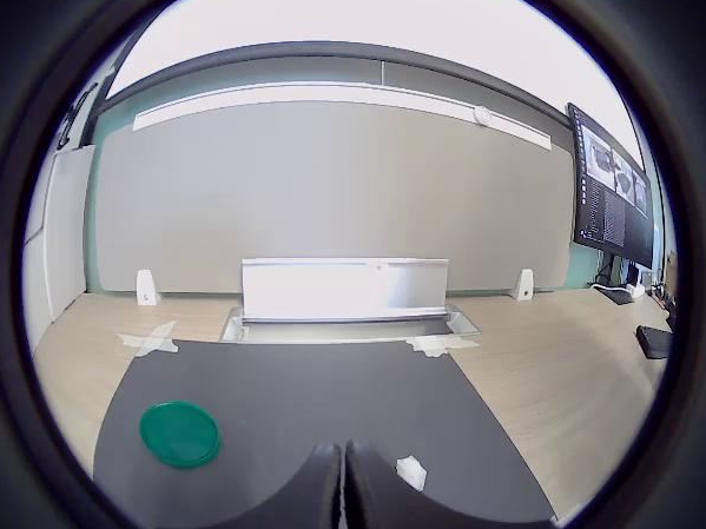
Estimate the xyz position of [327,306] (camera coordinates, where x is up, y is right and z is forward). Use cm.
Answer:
(-6.2, -3.8, 49.3)

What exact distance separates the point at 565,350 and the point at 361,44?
0.56 metres

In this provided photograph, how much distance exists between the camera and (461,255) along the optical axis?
522mm

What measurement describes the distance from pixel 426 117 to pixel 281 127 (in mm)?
213

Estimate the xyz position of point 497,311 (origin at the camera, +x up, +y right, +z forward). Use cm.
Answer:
(-7.7, 24.3, 50.9)

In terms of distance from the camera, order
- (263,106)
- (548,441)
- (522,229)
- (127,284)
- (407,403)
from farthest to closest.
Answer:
(522,229) → (127,284) → (263,106) → (407,403) → (548,441)

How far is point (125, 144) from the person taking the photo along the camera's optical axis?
36.7 centimetres

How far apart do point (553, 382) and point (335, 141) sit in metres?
0.43

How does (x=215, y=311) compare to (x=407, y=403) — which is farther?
(x=215, y=311)

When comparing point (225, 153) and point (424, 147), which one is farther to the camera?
point (424, 147)

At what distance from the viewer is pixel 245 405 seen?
26.8 centimetres

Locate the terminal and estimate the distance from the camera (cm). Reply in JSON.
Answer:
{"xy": [411, 469], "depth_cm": 17.8}

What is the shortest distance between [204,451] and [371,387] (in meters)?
0.19

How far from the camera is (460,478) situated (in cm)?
18.4

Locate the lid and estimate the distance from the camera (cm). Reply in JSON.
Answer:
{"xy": [180, 434], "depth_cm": 20.5}

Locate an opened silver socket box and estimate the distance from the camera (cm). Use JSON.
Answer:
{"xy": [344, 290], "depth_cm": 49.4}

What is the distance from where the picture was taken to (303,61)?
41.3 centimetres

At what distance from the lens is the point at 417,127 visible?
1.459 ft

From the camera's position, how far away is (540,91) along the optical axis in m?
0.44

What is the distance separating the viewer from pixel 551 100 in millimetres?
448
